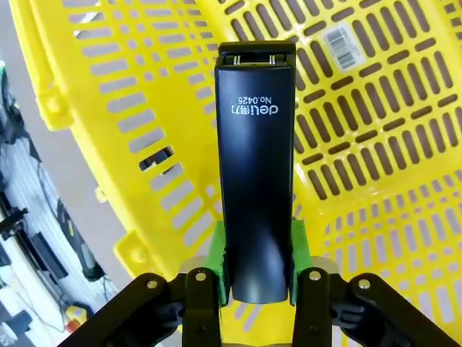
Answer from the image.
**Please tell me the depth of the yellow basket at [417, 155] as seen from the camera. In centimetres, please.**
Approximately 27.1 centimetres.

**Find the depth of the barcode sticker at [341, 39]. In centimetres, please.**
Approximately 26.1 centimetres.

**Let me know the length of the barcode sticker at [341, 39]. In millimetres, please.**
I'd guess 39 millimetres.

